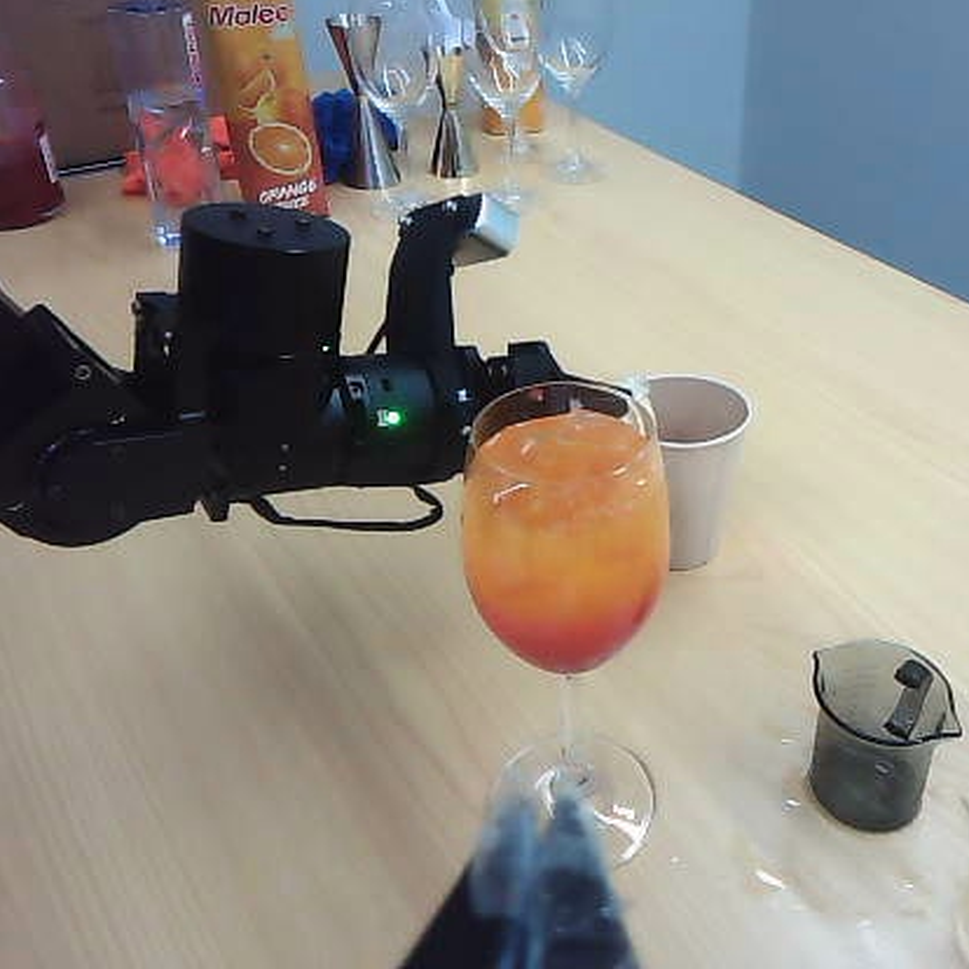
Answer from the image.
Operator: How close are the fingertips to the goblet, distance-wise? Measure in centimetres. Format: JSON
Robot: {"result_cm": 26.4}
